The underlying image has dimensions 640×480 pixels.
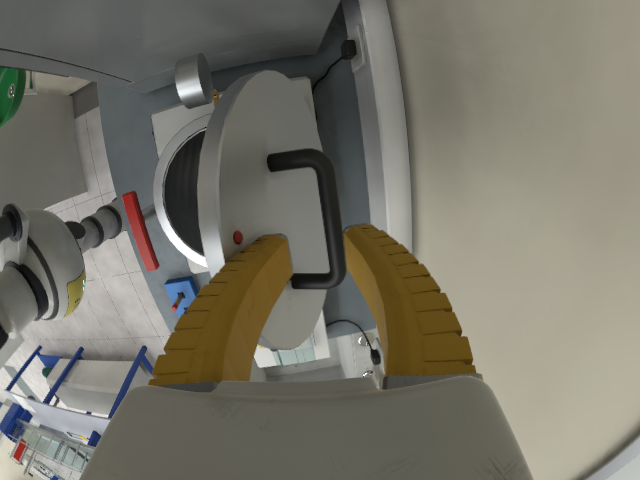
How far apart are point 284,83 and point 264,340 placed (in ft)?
0.71

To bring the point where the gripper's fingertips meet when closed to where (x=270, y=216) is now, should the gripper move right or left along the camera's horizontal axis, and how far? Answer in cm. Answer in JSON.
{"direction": "left", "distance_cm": 3.3}

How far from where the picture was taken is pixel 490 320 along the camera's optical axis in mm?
309

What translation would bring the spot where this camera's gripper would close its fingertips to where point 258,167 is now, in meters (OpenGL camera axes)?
(-0.039, 0.056, -0.002)

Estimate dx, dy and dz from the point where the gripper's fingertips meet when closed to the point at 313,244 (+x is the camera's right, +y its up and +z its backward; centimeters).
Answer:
(-0.5, 0.3, -11.9)

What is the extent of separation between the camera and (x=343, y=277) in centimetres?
20.9

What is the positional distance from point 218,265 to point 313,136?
0.22m

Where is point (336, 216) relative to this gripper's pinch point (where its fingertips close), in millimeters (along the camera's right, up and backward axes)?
(13, 24, -21)

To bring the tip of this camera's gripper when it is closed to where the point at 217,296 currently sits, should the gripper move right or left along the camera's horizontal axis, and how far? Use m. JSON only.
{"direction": "left", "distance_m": 0.041}

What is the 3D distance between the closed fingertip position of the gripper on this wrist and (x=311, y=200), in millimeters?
128

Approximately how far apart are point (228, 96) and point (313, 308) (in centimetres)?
21.6

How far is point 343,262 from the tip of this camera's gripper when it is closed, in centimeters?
4.1

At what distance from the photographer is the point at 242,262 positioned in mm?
130

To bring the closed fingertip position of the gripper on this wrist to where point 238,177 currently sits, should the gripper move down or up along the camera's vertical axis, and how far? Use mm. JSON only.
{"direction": "up", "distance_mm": 44}

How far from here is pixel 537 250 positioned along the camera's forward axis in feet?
0.70

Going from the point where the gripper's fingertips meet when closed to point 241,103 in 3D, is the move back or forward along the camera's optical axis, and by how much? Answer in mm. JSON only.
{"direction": "back", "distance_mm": 22}

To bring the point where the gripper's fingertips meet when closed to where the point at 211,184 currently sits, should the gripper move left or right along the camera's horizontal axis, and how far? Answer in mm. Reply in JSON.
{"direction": "left", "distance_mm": 54}

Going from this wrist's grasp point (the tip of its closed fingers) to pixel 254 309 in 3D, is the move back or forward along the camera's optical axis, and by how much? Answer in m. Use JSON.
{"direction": "back", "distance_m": 0.052}

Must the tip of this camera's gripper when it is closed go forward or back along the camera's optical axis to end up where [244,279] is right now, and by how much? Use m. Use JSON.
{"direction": "back", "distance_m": 0.051}

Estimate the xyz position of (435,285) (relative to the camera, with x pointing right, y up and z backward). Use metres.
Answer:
(0.042, -0.017, -0.090)
